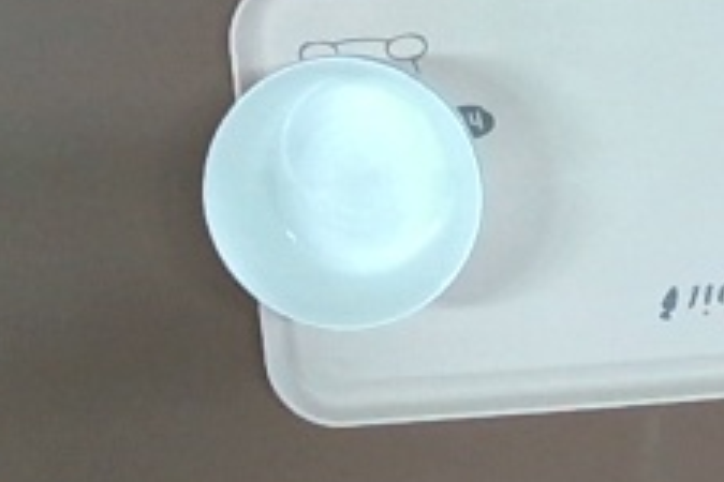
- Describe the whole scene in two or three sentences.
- A pale, bluish-white round bowl sits near the left end of a white board or tray with rounded corners, partly hanging over its edge. The board has some dark printed markings, including a line drawing partly hidden by the bowl. Everything is on a plain brownish-grey surface.
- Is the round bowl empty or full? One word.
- Empty
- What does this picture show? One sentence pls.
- A top-down view of a pale round bowl resting on the edge of a white, round-cornered board with dark printed markings.
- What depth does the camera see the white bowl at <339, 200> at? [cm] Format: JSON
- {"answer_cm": 57.4}
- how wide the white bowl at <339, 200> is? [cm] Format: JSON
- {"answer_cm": 11.9}
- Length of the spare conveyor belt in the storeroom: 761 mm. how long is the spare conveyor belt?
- 761 mm
